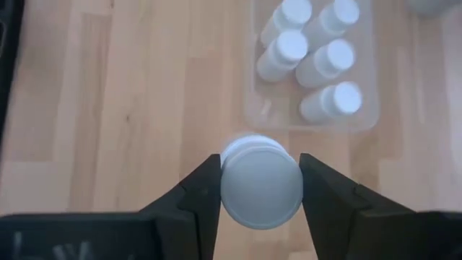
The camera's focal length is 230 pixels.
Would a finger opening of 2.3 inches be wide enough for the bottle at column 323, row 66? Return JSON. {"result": true}
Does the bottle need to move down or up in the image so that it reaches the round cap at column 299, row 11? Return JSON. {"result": "up"}
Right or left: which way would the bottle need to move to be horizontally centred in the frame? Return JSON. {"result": "left"}
